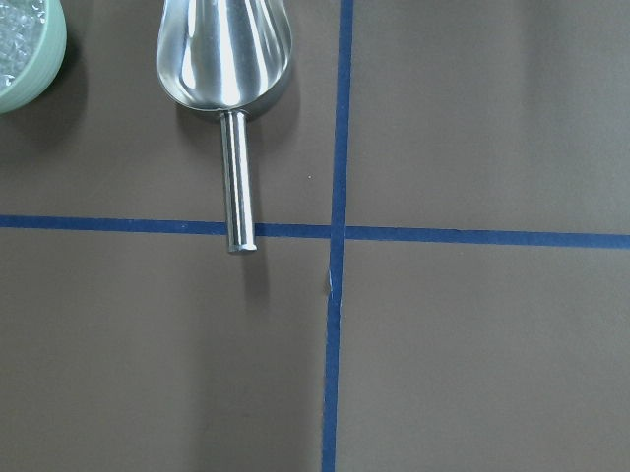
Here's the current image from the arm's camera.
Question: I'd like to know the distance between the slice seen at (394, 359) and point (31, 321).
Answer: I can't tell, because I don't see any slice.

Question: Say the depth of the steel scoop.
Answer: 33.1 cm.

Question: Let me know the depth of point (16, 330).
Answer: 35.9 cm.

